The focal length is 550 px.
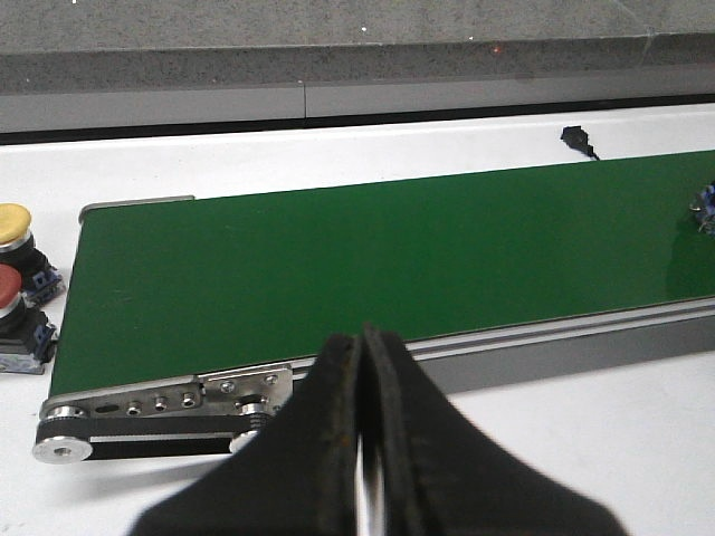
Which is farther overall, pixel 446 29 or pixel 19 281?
pixel 446 29

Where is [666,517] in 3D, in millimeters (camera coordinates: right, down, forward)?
(191, 169, 344)

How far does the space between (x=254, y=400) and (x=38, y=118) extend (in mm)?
396

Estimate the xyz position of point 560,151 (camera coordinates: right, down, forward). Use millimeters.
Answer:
(220, -103, 605)

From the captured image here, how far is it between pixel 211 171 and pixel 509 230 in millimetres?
296

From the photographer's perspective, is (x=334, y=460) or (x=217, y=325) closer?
(x=334, y=460)

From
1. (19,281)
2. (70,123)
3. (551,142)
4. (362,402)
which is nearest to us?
(362,402)

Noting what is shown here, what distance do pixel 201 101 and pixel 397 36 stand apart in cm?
21.1

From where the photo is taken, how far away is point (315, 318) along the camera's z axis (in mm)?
344

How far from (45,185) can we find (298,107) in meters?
0.255

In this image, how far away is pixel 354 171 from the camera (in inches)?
22.00

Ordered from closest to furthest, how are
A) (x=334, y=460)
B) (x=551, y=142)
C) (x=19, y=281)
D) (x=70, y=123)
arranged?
(x=334, y=460), (x=19, y=281), (x=70, y=123), (x=551, y=142)

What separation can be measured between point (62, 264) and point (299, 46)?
0.291 metres

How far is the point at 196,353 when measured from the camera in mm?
321

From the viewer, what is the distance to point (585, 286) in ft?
1.235

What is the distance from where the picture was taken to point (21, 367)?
1.233 ft

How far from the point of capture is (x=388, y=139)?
23.68 inches

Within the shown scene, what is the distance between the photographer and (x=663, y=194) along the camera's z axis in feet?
1.490

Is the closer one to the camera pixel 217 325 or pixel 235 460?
pixel 235 460

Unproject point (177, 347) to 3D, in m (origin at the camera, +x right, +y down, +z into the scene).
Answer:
(-0.106, 0.060, 0.323)

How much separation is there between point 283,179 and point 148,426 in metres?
0.296

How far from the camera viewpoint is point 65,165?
53.3 cm

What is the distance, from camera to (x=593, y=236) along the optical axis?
41.4 centimetres
